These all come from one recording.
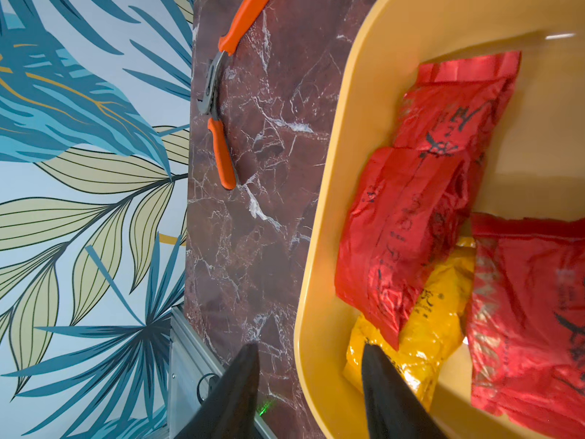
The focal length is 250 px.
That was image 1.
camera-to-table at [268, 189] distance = 0.294 metres.
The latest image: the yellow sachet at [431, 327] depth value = 0.132 metres.
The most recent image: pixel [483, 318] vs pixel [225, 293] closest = Pixel [483, 318].
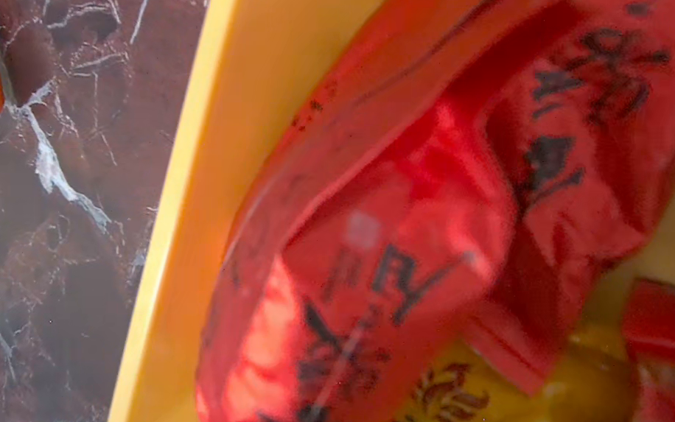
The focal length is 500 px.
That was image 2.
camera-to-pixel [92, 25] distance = 0.199 metres.
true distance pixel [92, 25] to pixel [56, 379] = 0.170 metres.
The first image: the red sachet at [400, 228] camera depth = 0.122 metres.
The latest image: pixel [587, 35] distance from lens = 0.085 metres.
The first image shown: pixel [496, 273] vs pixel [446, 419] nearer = Pixel [496, 273].
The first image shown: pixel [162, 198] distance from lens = 0.516 metres.
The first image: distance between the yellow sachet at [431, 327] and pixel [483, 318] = 0.026 metres.
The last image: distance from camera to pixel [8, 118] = 0.243 metres.
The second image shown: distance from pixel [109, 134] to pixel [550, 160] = 0.175 metres.
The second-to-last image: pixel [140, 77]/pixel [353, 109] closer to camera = Pixel [353, 109].
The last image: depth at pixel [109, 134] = 0.200 metres.
